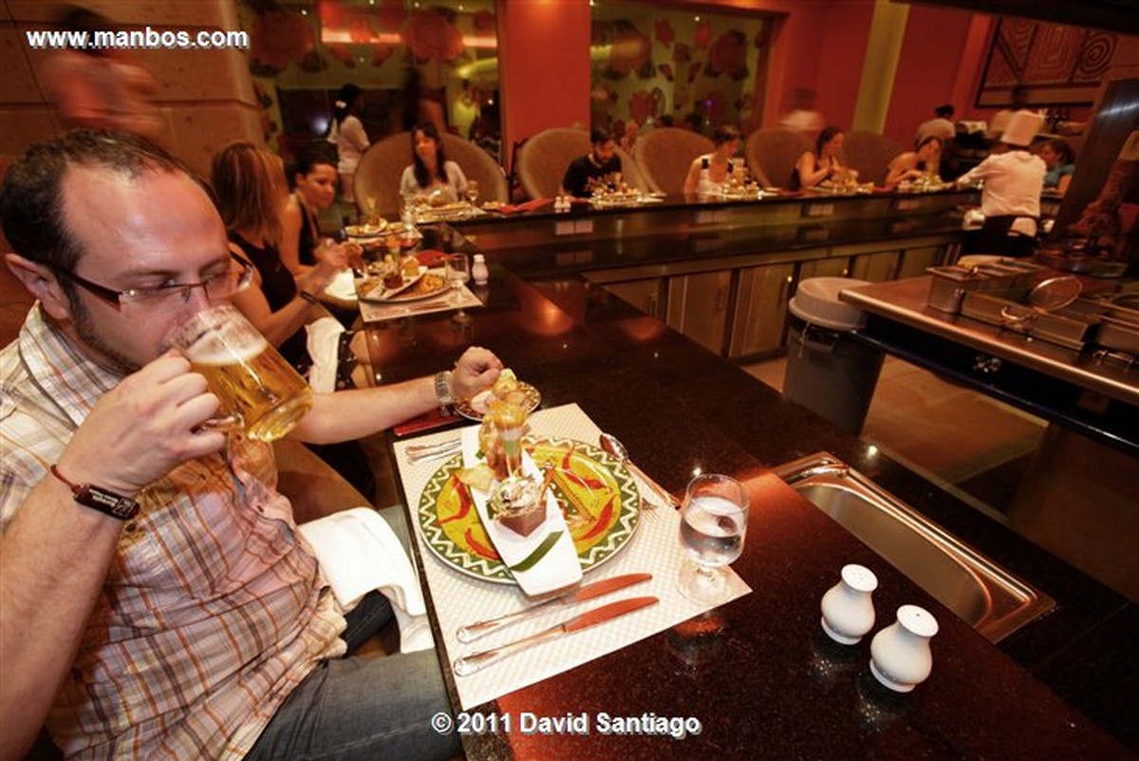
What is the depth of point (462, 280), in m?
2.180
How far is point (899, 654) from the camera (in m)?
0.624
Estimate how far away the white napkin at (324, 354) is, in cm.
200.2
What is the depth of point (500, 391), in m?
1.152
